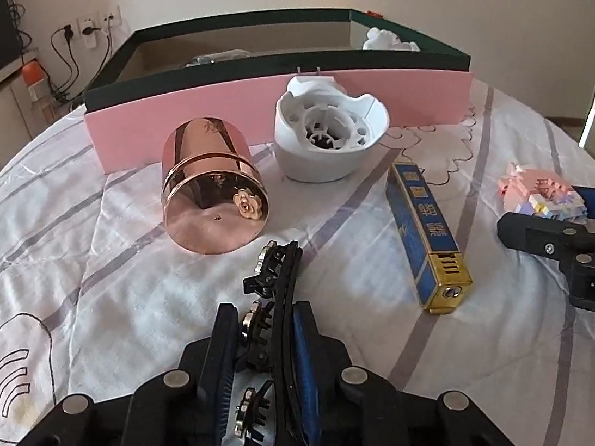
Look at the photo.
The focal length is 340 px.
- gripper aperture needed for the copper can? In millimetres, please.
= 41
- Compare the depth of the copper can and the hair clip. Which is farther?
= copper can
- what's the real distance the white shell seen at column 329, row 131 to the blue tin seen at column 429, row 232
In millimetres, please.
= 76
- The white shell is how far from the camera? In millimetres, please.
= 169
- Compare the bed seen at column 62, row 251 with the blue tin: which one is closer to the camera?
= blue tin
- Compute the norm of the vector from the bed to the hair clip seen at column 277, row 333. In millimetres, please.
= 119
